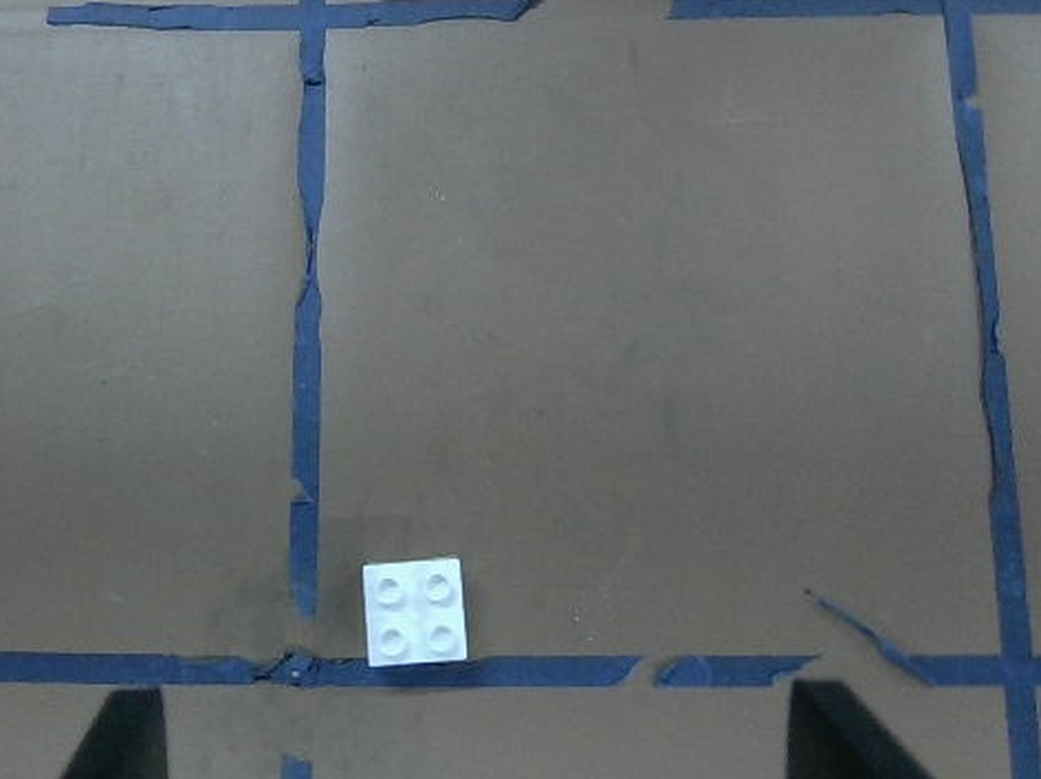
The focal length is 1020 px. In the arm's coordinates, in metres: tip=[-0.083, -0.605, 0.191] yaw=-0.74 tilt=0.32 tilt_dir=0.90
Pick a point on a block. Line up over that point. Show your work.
Block: pixel (414, 599)
Going straight down, the gripper lands at: (451, 634)
Error right in the image ~ -0.012 m
Error up in the image ~ 0.011 m
Image right, in the arm's axes = (cos(yaw), sin(yaw)) = (cos(-0.74), sin(-0.74)) = (0.738, -0.674)
Image up, in the arm's axes = (-sin(yaw), cos(yaw)) = (0.674, 0.738)
Move = error right * image right + error up * image up = -0.012 * (0.738, -0.674) + 0.011 * (0.674, 0.738) = (-0.001, 0.016) m
New position = tip + move = (-0.083, -0.605) + (-0.001, 0.016) = (-0.084, -0.589) m
Length of the move = sqrt((-0.001)**2 + 0.016**2) = 0.016 m
Lined up before moving (within 0.02 m)? 0.016 < 0.02, so yes
